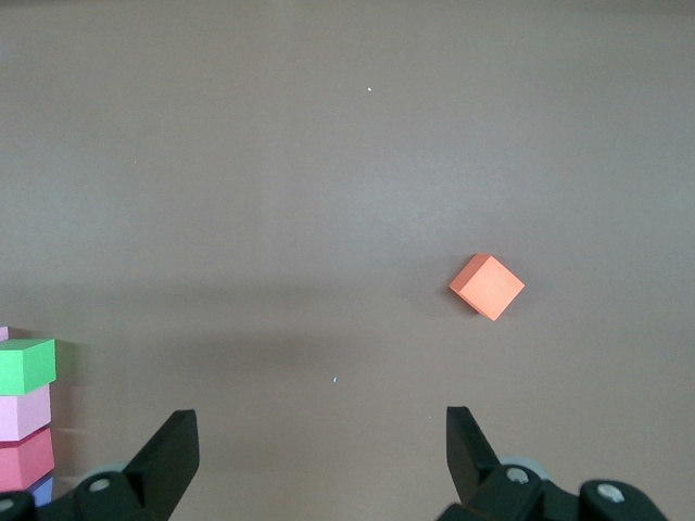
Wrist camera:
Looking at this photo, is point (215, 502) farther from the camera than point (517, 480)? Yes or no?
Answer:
yes
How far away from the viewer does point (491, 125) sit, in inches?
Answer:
22.6 inches
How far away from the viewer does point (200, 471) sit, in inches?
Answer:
23.7 inches
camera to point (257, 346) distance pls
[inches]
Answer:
23.3 inches
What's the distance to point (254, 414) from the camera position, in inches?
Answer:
23.5 inches
